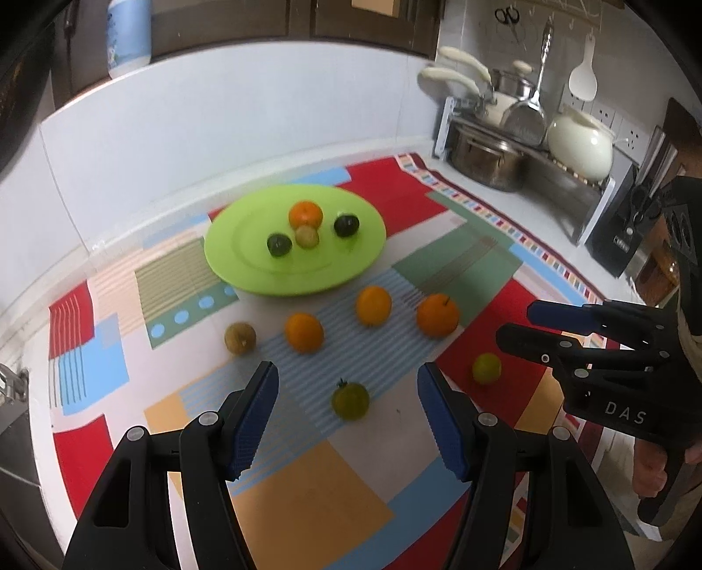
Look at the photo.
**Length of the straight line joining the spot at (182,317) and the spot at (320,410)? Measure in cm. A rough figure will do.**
17 cm

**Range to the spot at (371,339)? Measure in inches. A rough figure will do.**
9 in

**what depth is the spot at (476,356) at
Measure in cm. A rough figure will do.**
23 cm

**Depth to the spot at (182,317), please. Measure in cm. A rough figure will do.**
24 cm

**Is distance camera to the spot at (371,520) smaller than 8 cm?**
no

